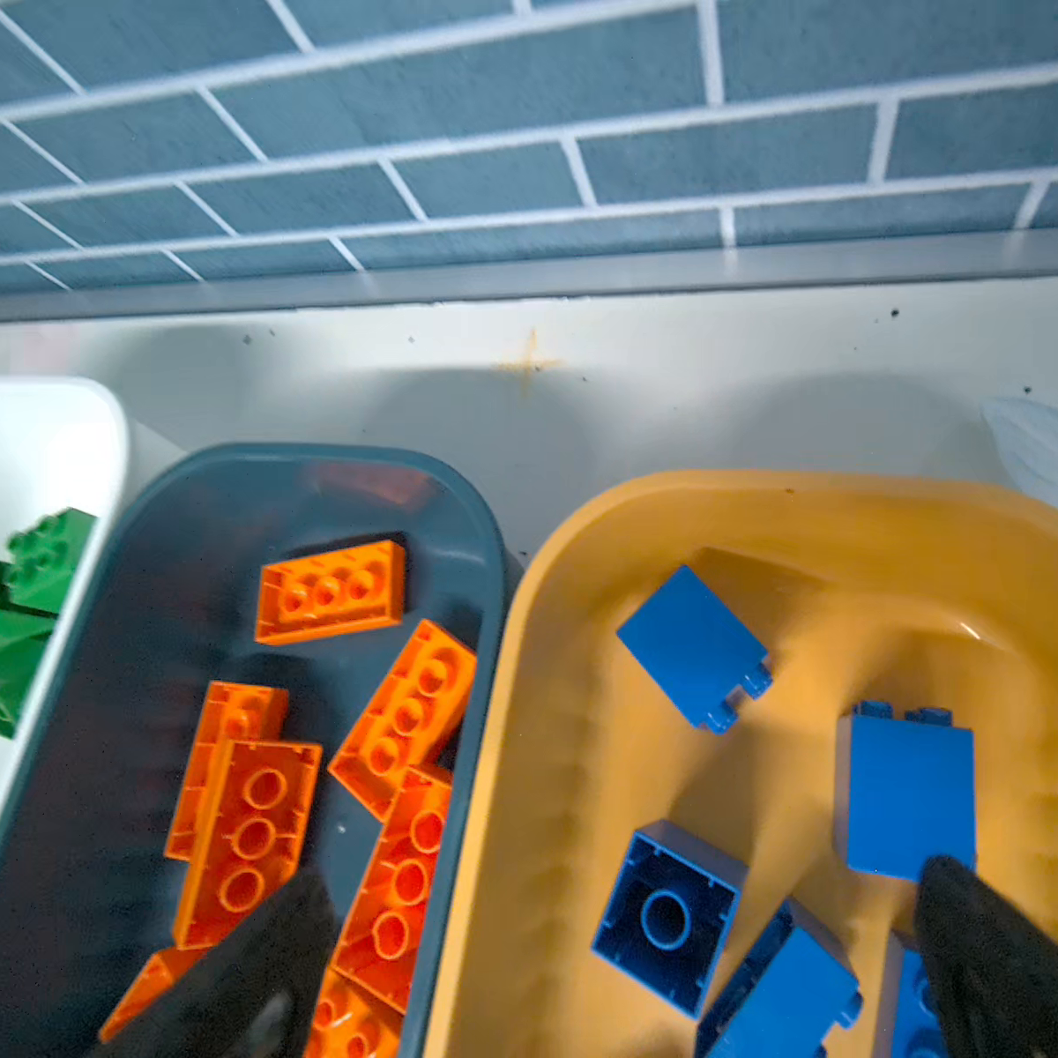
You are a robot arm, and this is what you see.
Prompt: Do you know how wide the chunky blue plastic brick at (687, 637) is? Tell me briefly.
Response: Just about 38 millimetres.

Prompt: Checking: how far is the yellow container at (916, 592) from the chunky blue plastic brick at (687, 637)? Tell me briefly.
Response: About 79 millimetres.

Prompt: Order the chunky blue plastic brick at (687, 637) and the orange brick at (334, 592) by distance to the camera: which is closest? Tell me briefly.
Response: I'd say the chunky blue plastic brick.

